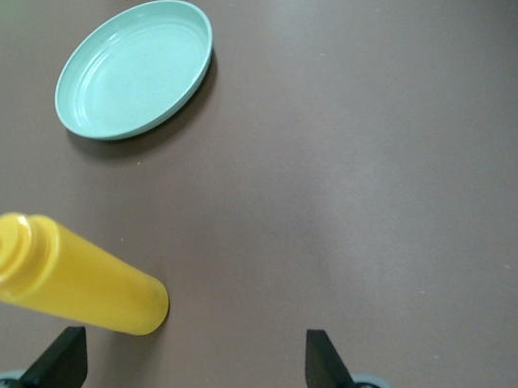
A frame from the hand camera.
(1) What's the along-axis gap between the gripper tips and the yellow squeeze bottle (cm)?
Solution: about 2.0 centimetres
(2) How far must the end effector travel sideways and vertically to aim directly at the yellow squeeze bottle (cm)?
Solution: 8.3 centimetres left, 2.8 centimetres up
